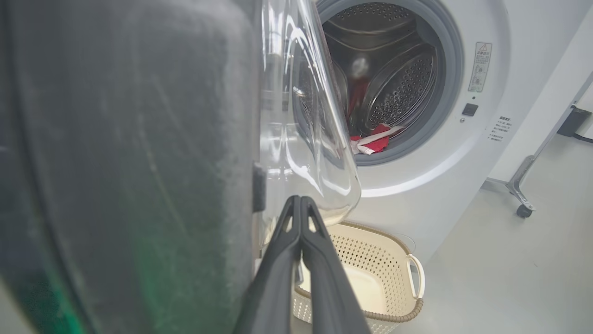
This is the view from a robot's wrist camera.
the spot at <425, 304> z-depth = 58.7 centimeters
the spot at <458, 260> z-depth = 73.1 centimeters
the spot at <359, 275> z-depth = 62.3 centimeters
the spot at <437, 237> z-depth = 57.1 centimeters
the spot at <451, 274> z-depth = 67.9 centimeters
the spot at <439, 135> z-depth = 45.1 centimeters
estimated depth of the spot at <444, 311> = 57.6 centimeters
